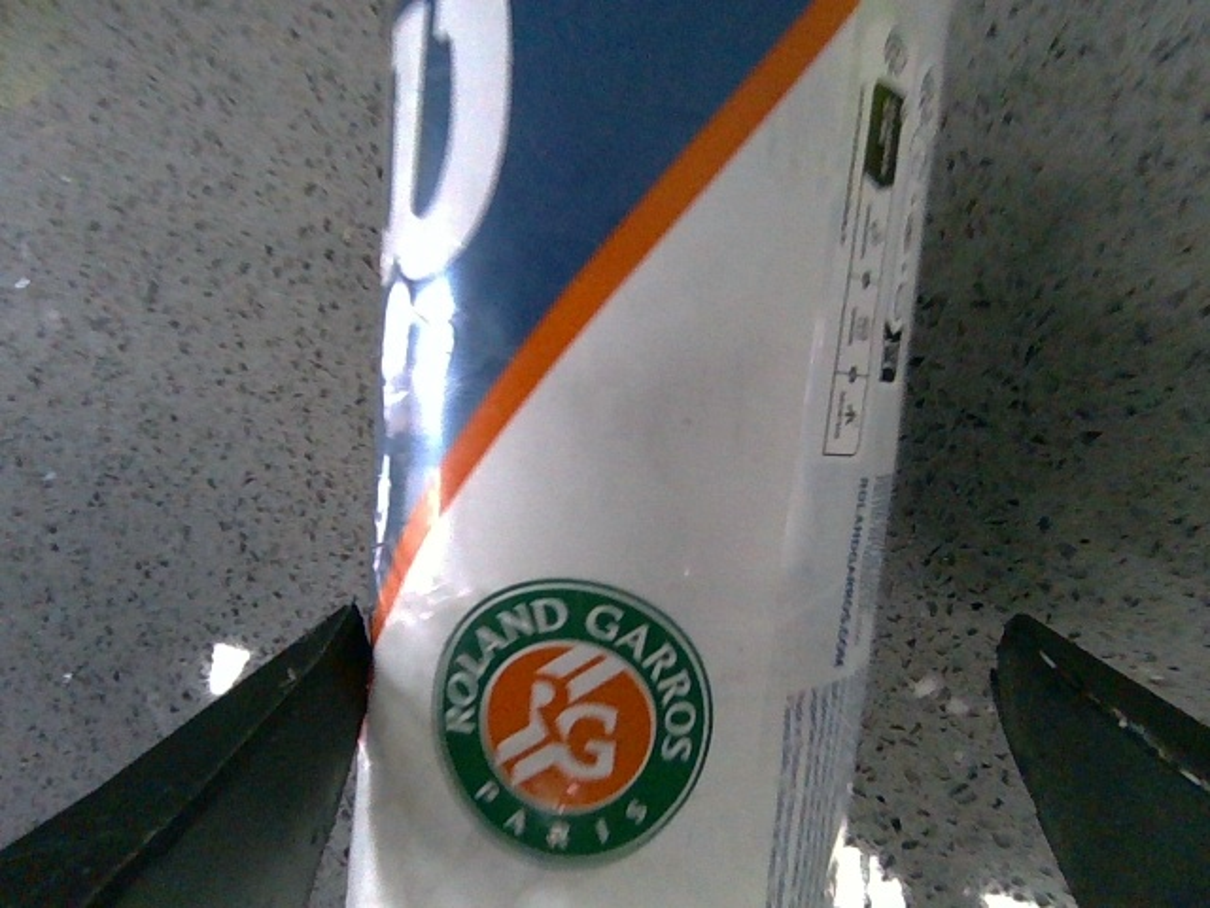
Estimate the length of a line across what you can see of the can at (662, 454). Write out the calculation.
Physical span ≈ 6.0 cm
Endpoints: (381, 440), (892, 466)
Span in the image = √((892 - 381)² + (466 - 440)²) = 512 px
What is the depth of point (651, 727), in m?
0.08
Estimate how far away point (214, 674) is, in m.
0.19
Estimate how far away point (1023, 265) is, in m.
0.13
